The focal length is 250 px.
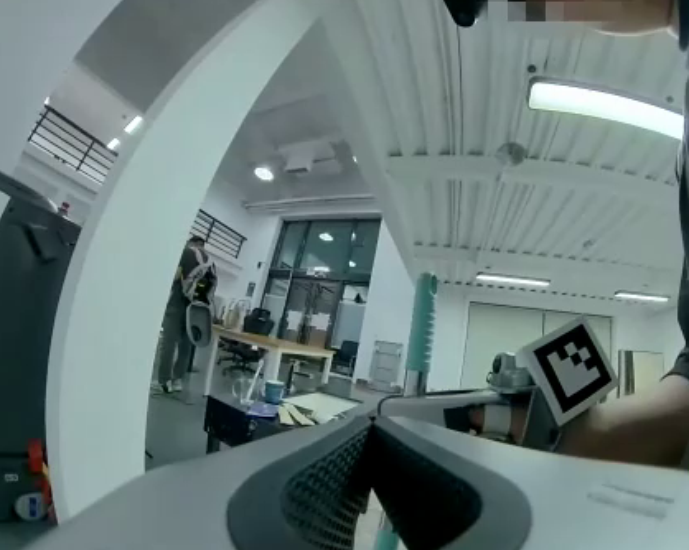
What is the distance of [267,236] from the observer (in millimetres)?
7361

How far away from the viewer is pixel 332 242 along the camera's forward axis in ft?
22.05

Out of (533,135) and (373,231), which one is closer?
(533,135)

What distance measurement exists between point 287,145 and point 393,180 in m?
4.22

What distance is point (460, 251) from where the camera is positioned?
354.5cm

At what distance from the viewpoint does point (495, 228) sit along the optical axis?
2.80m

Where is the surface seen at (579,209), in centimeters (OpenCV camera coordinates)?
(243.2, -75.2, 194.8)

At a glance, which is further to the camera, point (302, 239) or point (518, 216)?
point (302, 239)

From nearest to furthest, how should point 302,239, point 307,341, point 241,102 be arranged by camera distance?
point 241,102 < point 307,341 < point 302,239

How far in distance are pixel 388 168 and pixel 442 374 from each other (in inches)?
153.29

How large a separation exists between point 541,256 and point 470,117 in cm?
260.4

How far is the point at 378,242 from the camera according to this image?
20.217 feet

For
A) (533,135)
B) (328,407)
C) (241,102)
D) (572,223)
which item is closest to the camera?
(241,102)

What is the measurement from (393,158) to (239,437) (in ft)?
7.57

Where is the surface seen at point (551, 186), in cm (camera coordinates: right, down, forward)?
(192.4, -88.7, 185.7)

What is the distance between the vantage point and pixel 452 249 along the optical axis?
360.0cm

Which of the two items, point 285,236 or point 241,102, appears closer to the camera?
point 241,102

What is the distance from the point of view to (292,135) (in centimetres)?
517.6

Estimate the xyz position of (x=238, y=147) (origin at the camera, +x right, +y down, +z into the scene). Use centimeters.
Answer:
(-265.1, -318.2, 571.8)

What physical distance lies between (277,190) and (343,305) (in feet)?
13.05

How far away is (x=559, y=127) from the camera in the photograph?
1302mm

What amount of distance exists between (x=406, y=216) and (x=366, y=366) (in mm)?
3542

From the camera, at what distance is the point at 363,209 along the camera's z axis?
6551 mm
